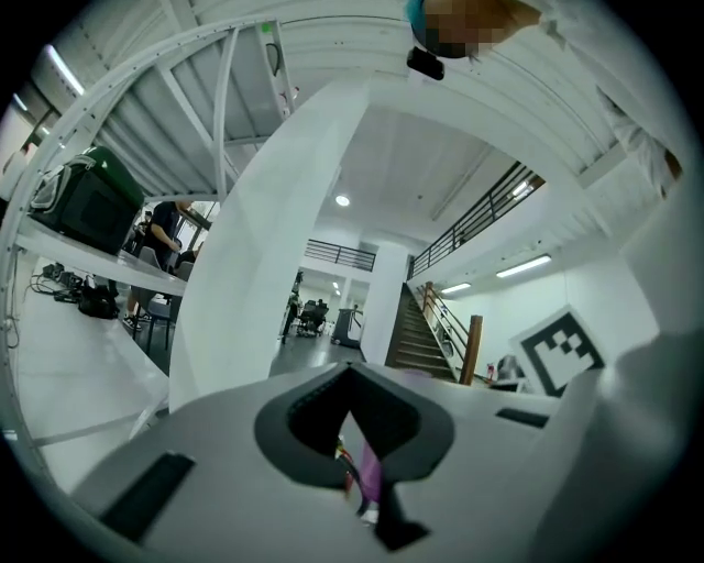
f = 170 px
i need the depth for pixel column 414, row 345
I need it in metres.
The camera sees pixel column 414, row 345 at a depth of 2.80 m.

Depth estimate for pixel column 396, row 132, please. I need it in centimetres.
The distance from the camera to pixel column 396, row 132 is 315 cm.

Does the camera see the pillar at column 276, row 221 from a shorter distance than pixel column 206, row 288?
nope

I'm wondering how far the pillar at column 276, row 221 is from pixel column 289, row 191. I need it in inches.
As the crow flies, pixel column 289, row 191 to the pillar at column 276, row 221 is 4 in.

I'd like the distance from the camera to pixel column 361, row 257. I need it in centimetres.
The camera sees pixel column 361, row 257 at a depth of 609 cm.

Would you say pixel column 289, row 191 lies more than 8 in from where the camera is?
yep

